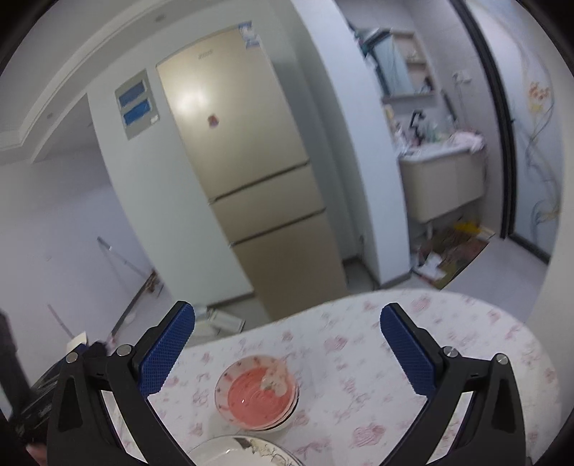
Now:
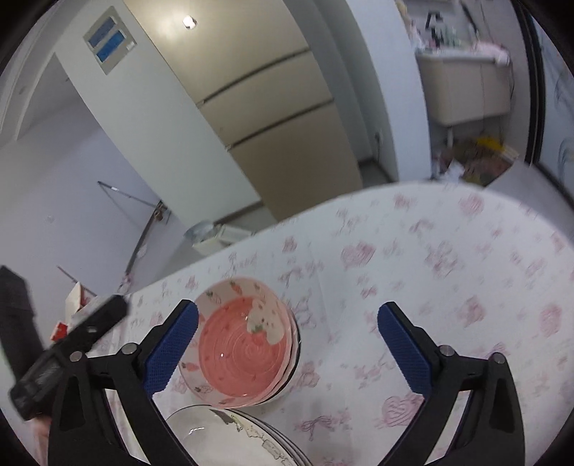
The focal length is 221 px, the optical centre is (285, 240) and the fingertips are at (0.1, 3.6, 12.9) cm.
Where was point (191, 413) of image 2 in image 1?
[216, 442]
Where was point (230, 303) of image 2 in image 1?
[251, 371]
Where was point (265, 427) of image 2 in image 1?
[275, 445]
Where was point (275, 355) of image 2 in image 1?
[281, 404]
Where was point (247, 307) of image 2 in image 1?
[262, 374]
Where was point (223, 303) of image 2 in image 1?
[246, 371]
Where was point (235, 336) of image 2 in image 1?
[253, 392]
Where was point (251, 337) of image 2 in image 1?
[264, 393]
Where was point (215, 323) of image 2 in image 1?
[239, 383]
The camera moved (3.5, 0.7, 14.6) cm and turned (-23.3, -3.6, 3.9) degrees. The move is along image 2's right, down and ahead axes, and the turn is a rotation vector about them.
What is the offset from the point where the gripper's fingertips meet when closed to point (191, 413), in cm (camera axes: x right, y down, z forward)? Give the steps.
Same point in image 1: (216, 442)
Lens distortion: too large to triangulate
Estimated depth ≈ 17.4 cm
Right of the camera ≈ -10.7 cm
Down from the camera ≈ 19.5 cm
Offset = (right, down, depth) - fingertips = (-10.7, 19.5, 17.4) - (0.1, 3.6, 12.9) = (-10.8, 15.9, 4.5) cm
Is that point where the fingertips would close? no
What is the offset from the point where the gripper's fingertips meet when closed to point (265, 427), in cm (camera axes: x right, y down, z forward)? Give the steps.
Same point in image 1: (275, 445)
Lens distortion: too large to triangulate
Estimated depth ≈ 14.4 cm
Right of the camera ≈ -1.8 cm
Down from the camera ≈ 16.8 cm
Offset = (right, down, depth) - fingertips = (-1.8, 16.8, 14.4) - (0.1, 3.6, 12.9) = (-1.9, 13.2, 1.5) cm
Is that point where the fingertips would close? no
